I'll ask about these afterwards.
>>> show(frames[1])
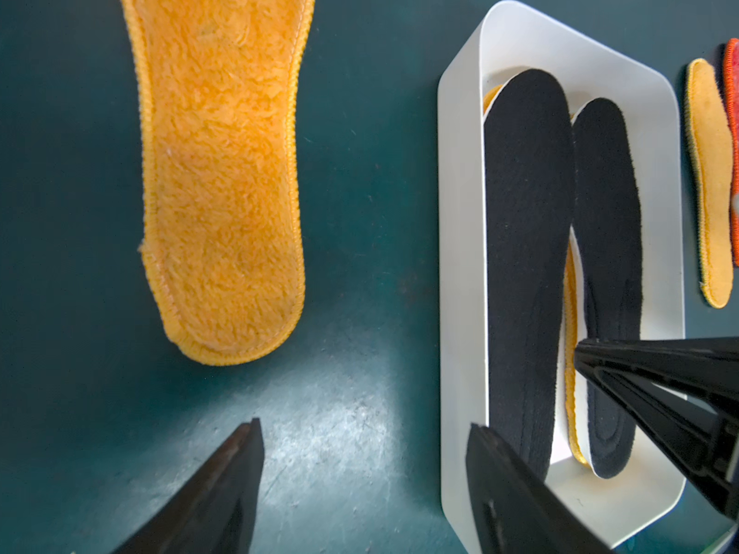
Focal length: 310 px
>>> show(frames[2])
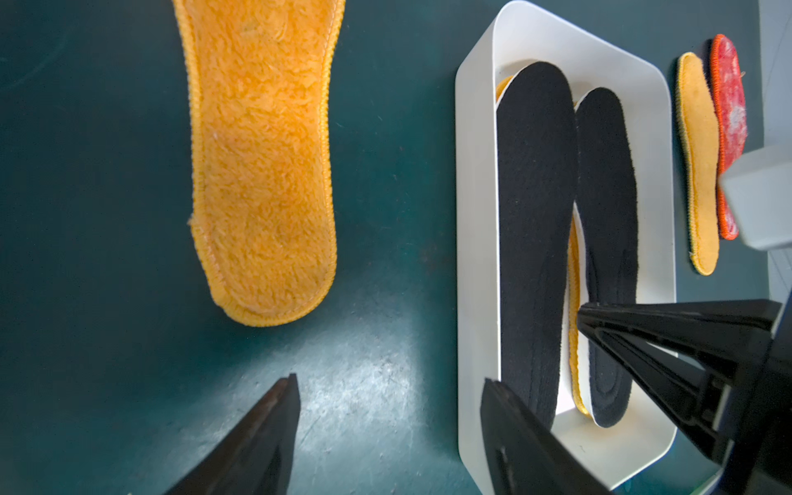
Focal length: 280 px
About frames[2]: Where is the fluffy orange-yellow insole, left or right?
Left.
